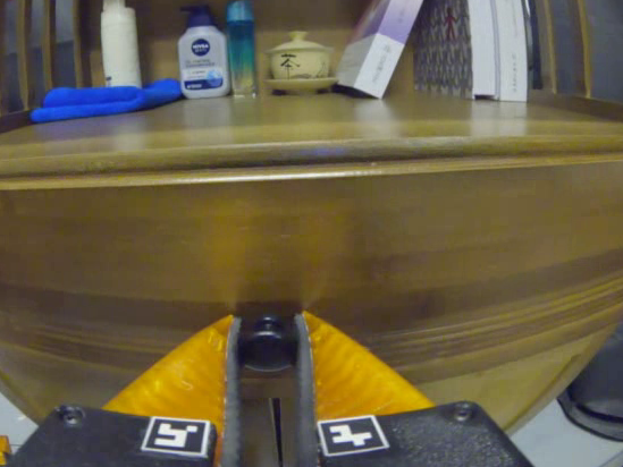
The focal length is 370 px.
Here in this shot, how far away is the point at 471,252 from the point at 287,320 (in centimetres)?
8.5

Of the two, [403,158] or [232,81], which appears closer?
[403,158]

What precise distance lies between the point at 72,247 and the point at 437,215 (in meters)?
0.154

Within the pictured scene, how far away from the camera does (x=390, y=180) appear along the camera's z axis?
12.9 cm

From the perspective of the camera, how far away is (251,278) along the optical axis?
14.6 cm

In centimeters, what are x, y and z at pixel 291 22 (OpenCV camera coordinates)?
(-2.0, -30.8, 39.4)

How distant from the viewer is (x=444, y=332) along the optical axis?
172 millimetres

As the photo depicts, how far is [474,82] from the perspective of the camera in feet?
0.956

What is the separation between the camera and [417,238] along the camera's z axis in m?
0.143

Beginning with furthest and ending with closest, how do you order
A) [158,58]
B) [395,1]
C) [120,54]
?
[158,58]
[120,54]
[395,1]

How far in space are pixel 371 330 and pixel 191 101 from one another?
348mm

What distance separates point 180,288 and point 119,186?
0.181 ft

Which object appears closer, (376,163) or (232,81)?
(376,163)

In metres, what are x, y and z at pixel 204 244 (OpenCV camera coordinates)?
(-0.041, 0.006, 0.137)

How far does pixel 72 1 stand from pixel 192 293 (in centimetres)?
51.0

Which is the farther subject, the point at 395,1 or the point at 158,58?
the point at 158,58

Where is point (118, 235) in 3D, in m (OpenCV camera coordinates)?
(-0.077, 0.003, 0.133)

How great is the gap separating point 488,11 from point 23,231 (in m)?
0.411

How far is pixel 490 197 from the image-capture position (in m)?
0.138

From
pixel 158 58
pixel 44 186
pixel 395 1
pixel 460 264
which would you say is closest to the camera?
pixel 44 186

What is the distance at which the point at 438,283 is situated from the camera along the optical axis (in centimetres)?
15.6

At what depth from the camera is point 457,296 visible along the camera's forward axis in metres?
0.161

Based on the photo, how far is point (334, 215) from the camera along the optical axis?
135mm
